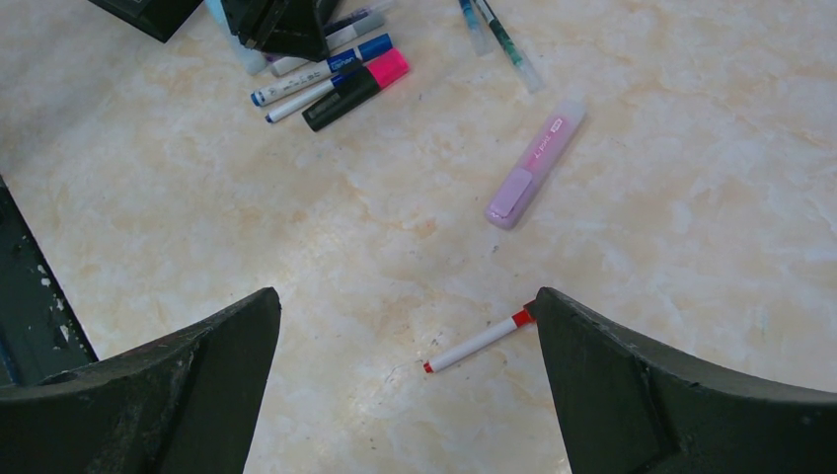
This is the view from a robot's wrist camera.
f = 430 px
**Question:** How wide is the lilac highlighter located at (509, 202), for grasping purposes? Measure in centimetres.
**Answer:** 2.4 cm.

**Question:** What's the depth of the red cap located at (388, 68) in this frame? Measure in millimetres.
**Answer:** 383 mm.

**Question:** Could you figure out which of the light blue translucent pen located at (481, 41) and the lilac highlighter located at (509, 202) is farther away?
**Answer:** The light blue translucent pen.

